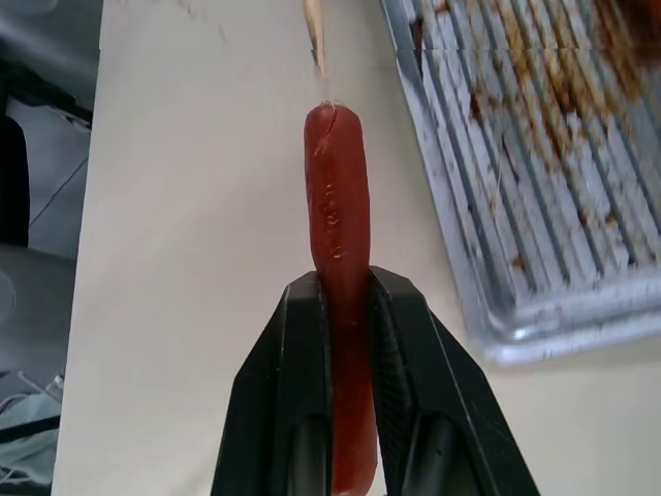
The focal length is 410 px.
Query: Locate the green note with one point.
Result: not in this picture
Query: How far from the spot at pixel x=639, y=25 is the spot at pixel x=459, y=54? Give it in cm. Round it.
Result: 7
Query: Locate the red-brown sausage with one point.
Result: x=337, y=195
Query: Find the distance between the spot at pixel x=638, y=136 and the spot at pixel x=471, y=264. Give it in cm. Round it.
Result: 8
